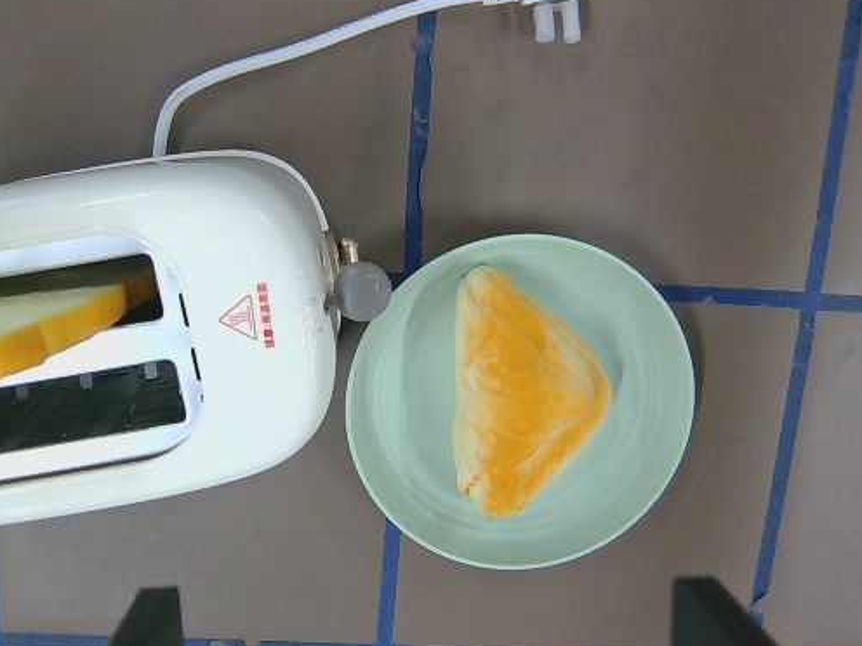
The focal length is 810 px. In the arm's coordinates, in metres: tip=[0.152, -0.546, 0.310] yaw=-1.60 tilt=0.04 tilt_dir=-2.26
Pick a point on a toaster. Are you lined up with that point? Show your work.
Toaster: pixel (193, 395)
Going straight down, the gripper lands at: (367, 339)
Offset right in the picture ≈ -0.072 m
Offset up in the picture ≈ 0.004 m
Picture right, in the arm's axes = (cos(yaw), sin(yaw)) = (cos(-1.60), sin(-1.60)) = (-0.029, -1.000)
Picture up, in the arm's axes = (-sin(yaw), cos(yaw)) = (1.000, -0.029)
Move = offset right × picture right + offset up × picture up = -0.072 × (-0.029, -1.000) + 0.004 × (1.000, -0.029) = (0.006, 0.072) m
New position = tip + move = (0.152, -0.546) + (0.006, 0.072) = (0.158, -0.474) m
Distance to move = √(0.006² + 0.072²) = 0.072 m
Lined up (within 0.02 m)? 0.072 ≥ 0.02, so no
